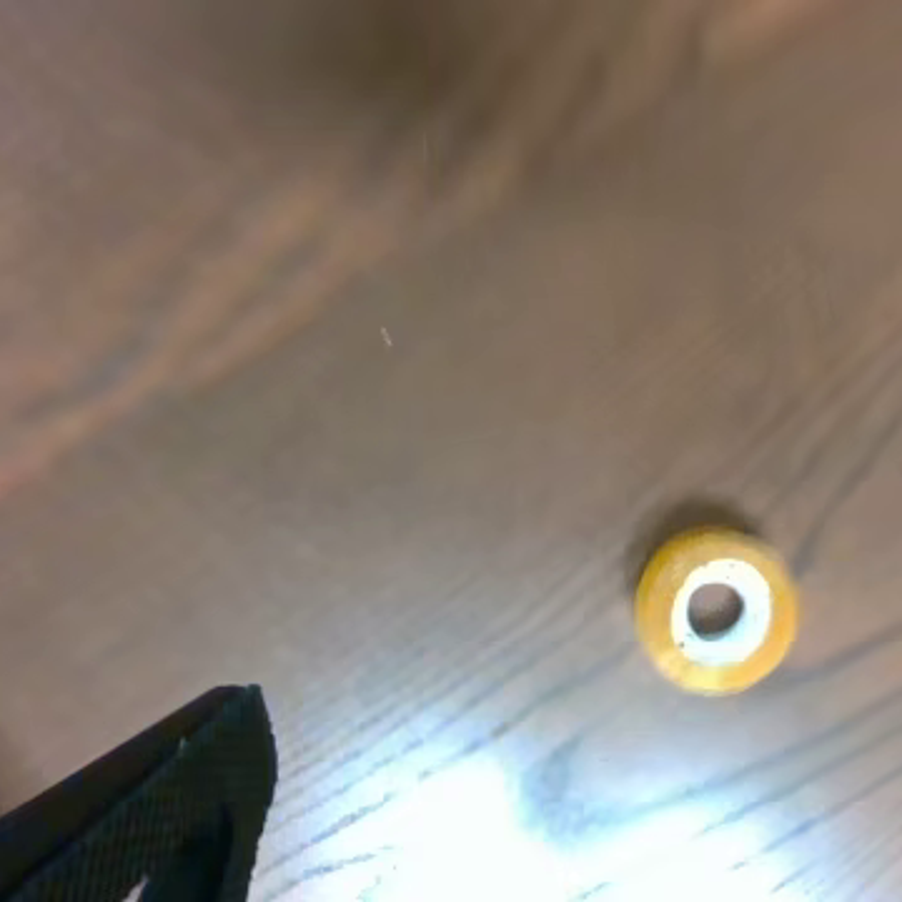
How wide is the tape roll @ (720,660), so I know how far to open the claw?
56 mm.
